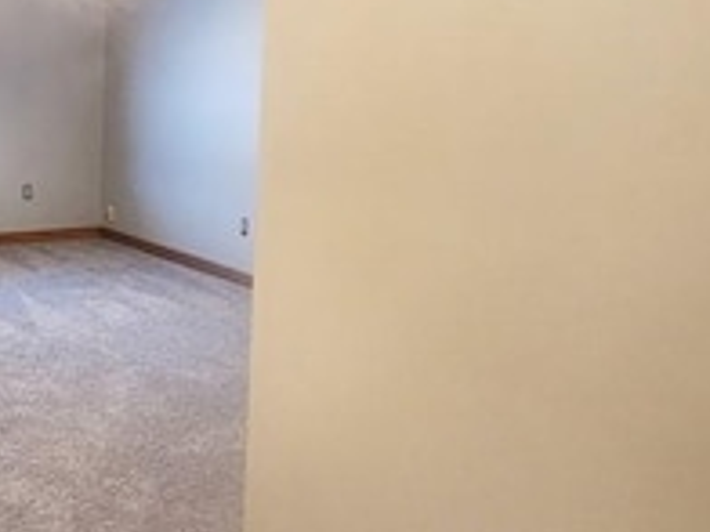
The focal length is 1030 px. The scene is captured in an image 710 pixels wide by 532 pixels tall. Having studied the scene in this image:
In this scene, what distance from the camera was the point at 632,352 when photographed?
129 centimetres

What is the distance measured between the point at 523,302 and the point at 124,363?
3.48m

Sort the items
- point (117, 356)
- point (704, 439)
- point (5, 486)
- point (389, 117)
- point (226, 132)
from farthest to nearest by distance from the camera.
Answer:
point (226, 132) → point (117, 356) → point (5, 486) → point (389, 117) → point (704, 439)

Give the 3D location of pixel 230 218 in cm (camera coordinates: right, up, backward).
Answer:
(-83, 31, -655)

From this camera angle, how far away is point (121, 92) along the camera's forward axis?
293 inches

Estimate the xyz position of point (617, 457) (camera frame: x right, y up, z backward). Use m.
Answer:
(0.31, -0.23, -1.33)

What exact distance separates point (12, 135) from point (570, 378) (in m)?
6.52

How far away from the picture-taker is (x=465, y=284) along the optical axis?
1469 millimetres

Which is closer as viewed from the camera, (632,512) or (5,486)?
(632,512)

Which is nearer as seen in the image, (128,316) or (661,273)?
(661,273)

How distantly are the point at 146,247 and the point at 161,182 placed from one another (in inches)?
20.4

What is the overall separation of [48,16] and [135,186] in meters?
1.39

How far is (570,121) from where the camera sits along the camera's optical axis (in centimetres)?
131

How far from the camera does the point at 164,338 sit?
16.7 ft

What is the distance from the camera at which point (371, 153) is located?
158 cm

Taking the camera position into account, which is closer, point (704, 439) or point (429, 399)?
point (704, 439)

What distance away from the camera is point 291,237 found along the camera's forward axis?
1.75 m

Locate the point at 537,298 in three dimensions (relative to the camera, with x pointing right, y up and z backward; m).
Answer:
(0.23, -0.04, -1.38)

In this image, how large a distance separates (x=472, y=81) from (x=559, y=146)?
166 mm

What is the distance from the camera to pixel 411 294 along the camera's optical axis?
5.09ft

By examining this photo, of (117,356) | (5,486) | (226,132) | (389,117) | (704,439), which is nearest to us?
(704,439)

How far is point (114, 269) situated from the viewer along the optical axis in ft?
21.8

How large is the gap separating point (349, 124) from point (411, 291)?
278mm
